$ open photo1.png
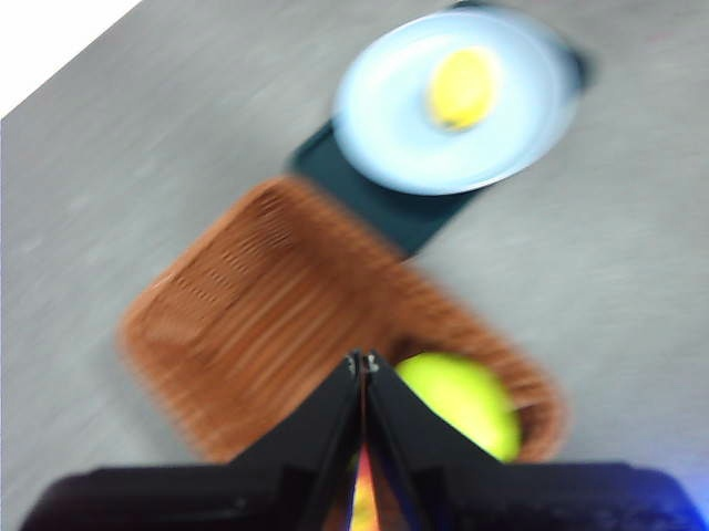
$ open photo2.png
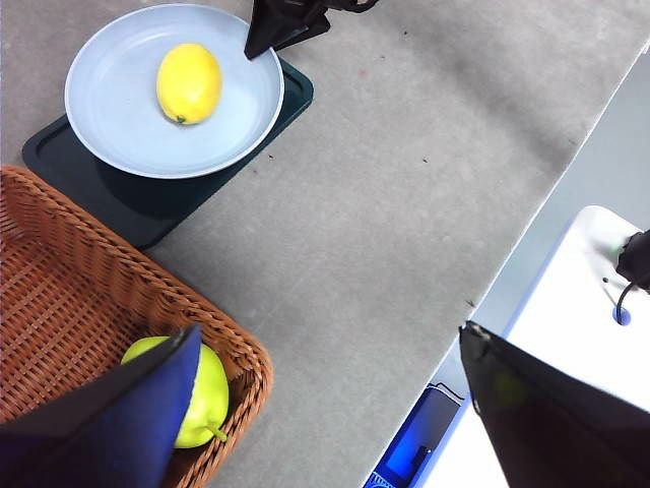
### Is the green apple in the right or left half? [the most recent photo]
Left

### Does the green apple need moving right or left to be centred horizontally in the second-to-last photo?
Left

